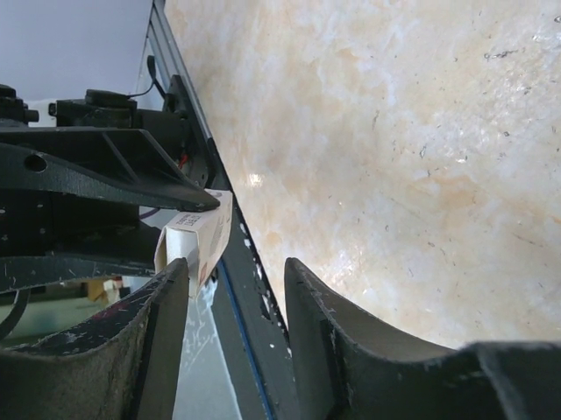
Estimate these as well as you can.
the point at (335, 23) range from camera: 25 cm.
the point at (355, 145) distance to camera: 24 cm.
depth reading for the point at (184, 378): 50 cm.
